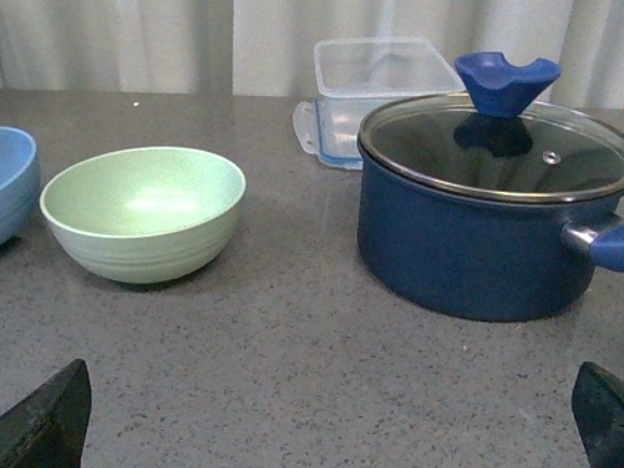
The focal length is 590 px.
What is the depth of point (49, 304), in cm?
36.7
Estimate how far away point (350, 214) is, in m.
0.47
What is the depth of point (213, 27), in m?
0.72
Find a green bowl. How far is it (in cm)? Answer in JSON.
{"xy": [142, 216], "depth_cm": 43.7}
